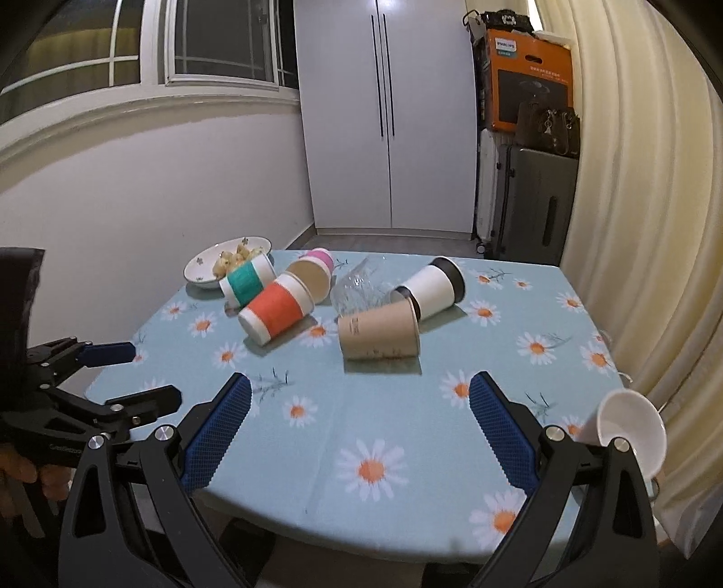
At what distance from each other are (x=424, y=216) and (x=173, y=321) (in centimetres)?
148.4

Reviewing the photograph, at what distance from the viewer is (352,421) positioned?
0.875 ft

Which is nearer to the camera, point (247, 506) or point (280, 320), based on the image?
point (247, 506)

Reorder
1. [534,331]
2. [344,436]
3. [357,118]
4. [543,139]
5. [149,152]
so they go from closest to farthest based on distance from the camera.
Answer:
[344,436], [534,331], [149,152], [543,139], [357,118]

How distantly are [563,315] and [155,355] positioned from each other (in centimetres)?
66.7

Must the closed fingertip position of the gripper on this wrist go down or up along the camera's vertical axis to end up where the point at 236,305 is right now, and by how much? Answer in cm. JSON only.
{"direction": "up", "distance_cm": 2.8}

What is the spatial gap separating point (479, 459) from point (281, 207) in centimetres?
146.3

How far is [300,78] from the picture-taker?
1.227 meters

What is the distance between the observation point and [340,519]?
181mm

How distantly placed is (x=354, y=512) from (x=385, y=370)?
169 millimetres

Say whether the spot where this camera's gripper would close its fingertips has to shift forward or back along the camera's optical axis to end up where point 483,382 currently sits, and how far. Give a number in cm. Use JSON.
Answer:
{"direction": "back", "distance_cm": 3.1}

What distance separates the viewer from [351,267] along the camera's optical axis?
0.531 metres

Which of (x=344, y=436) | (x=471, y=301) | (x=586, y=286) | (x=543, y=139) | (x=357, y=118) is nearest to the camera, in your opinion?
(x=344, y=436)

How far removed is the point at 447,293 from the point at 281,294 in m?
0.224

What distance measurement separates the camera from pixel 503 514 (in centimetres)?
16.1

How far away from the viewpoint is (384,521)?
0.177 m

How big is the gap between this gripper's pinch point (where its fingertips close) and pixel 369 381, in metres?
0.189

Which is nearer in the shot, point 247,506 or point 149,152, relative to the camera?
point 247,506

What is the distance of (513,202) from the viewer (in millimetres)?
964

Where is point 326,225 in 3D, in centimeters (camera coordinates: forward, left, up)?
(177.2, 20.6, 49.1)

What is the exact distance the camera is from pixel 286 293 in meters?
0.365

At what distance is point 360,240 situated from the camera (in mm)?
1684

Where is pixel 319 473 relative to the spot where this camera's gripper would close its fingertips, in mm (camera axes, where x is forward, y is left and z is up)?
(90, 37, -123)

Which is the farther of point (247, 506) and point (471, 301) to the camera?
point (471, 301)

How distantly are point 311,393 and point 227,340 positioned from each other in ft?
0.563

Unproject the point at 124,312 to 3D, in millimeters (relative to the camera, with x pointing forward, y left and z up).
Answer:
(578, 661, -33)

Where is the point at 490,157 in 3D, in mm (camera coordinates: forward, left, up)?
(1163, -675, 729)
